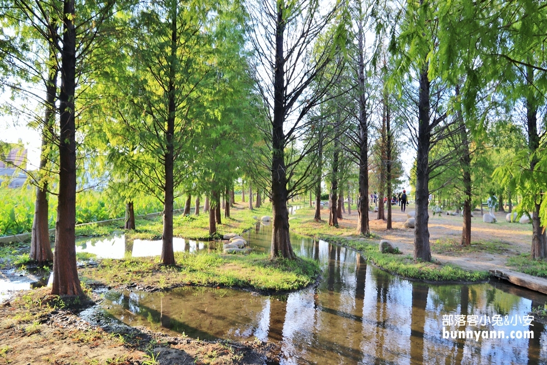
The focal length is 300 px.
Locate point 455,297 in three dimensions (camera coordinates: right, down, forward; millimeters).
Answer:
(4464, 2811, 7363)

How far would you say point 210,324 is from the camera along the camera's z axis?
537 centimetres

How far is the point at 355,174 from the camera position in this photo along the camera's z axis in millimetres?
16703

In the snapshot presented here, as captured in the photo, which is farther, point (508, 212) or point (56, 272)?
point (508, 212)

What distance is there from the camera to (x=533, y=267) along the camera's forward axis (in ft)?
30.7

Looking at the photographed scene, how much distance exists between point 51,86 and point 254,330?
23.0ft

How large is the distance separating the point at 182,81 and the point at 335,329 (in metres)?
6.72

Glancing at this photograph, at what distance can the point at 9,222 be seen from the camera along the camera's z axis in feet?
39.9

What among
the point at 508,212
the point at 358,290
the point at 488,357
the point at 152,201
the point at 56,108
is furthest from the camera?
the point at 508,212

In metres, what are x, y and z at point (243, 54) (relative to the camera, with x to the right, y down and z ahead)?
(-0.88, -3.77, 8.87)

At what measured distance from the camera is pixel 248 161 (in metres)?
9.28

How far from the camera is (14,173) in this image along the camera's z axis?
887 centimetres

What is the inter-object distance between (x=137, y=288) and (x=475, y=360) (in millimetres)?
6716

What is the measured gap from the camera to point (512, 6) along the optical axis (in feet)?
8.01

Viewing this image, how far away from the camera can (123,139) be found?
7945mm

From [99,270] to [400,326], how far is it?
7.60m

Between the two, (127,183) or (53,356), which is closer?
(53,356)

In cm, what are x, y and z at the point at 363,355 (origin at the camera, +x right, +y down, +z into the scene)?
(134, 259, 449)

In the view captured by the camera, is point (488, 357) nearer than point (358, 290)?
Yes

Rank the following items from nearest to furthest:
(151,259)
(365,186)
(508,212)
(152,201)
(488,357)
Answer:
(488,357), (151,259), (152,201), (365,186), (508,212)

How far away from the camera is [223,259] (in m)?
9.98

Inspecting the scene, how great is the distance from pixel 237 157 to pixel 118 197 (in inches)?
142

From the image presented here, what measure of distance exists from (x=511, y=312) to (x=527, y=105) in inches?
235
